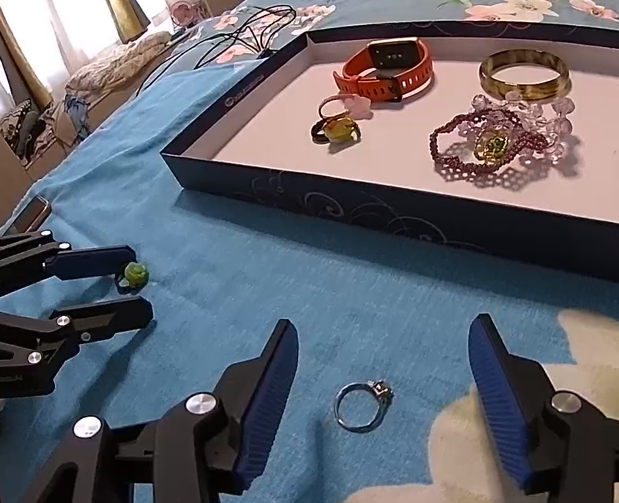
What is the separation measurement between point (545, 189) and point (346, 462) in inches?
5.72

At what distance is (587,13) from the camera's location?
0.396 meters

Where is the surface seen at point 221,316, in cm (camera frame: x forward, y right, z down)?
(18.9, -4.3, 3.1)

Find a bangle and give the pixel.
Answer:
(522, 76)

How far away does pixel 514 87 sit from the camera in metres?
0.203

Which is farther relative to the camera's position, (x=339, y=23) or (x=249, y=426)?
(x=339, y=23)

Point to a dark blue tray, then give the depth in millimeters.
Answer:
(418, 221), 161 millimeters

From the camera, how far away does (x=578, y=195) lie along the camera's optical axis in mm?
151

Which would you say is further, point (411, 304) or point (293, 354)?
point (411, 304)

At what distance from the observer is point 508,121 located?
184 mm

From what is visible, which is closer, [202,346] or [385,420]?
[385,420]

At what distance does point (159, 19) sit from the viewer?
7.420ft

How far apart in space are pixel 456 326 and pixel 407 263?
3.8cm

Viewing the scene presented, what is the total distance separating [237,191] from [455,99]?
14.8cm

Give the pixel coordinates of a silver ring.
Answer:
(363,403)

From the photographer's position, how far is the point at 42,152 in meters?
1.688

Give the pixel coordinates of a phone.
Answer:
(30, 214)

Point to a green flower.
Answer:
[134,276]

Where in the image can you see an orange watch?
[389,70]

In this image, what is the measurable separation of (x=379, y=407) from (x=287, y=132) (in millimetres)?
205

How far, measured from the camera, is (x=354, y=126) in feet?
0.780

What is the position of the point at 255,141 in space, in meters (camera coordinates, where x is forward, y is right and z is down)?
(0.287, -0.041, -0.080)

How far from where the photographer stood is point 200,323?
0.627ft
